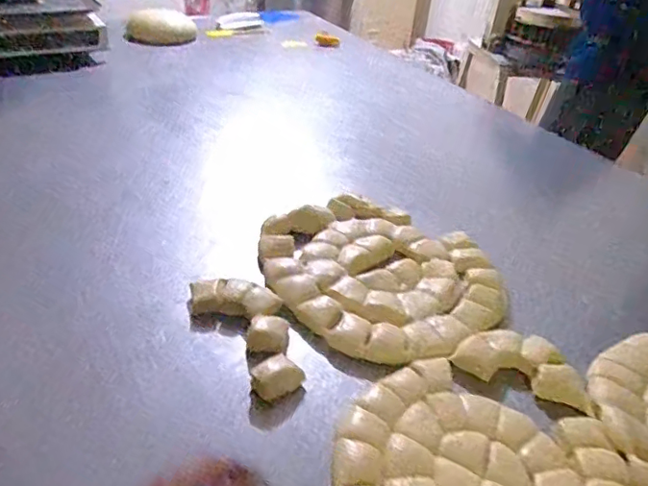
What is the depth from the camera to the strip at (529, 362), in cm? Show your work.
Opposite edges: (449, 357), (591, 404)
Real span across the view ≈ 16.2 cm
Apparent span = √((591 − 449)² + (404 − 357)²) = 150 px
Focal length ≈ 540 px
Depth = focal length × real span / apparent span = 540 × 16.2 / 150 = 58.3 cm
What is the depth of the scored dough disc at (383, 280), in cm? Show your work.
Opposite edges: (258, 241), (501, 324)
Real span across the view ≈ 33.4 cm
Apparent span = √((501 − 258)² + (324 − 241)²) = 257 px
Depth = focal length × real span / apparent span = 540 × 33.4 / 257 = 70.2 cm
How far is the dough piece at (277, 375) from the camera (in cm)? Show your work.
Opposite edges: (252, 391), (298, 365)
Real span across the view ≈ 5.3 cm
Apparent span = √((298 − 252)² + (391 − 365)²) = 53 px
Depth = focal length × real span / apparent span = 540 × 5.3 / 53 = 54.0 cm
